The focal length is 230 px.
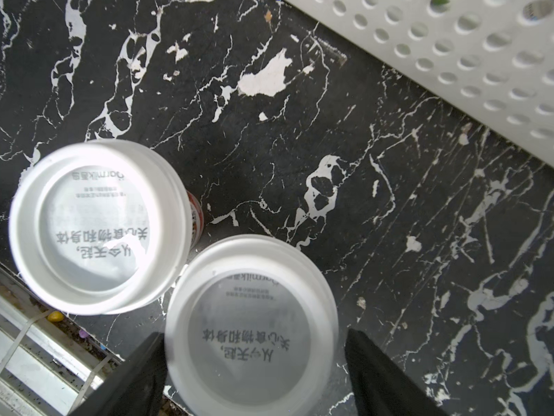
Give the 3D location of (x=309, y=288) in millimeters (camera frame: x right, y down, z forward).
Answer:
(11, 27, 85)

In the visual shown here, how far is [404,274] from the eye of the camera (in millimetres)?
166

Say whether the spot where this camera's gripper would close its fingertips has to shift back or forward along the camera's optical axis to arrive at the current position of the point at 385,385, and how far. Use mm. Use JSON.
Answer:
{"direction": "back", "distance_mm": 23}

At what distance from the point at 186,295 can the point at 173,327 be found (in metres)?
0.012

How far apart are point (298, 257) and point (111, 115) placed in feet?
0.559

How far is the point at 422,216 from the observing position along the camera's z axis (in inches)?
6.58

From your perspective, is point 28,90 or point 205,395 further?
point 28,90

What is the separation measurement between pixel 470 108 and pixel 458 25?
59 mm

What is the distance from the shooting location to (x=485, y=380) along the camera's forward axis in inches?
6.54

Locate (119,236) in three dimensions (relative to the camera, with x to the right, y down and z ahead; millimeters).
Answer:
(-71, 12, 99)

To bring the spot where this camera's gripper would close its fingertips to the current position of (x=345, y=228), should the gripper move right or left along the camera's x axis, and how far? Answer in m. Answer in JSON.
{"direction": "right", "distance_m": 0.054}

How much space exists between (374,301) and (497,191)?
106 mm

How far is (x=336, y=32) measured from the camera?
0.168 meters

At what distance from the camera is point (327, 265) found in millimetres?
165

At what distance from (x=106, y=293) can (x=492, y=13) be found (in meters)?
0.190

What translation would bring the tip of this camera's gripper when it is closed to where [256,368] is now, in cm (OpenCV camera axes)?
(-0.1, 1.1, 0.3)

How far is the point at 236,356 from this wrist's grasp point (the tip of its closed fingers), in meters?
0.012

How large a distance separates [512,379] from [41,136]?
0.370 metres

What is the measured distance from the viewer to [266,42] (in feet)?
0.548

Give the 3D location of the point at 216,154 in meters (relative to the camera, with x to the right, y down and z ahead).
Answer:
(-0.044, -0.036, 0.165)

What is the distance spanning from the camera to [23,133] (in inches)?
6.43

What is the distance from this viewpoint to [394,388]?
0.222 feet

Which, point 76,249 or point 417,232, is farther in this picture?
point 417,232

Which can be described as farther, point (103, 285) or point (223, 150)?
point (223, 150)

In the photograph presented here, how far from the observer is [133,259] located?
98 millimetres
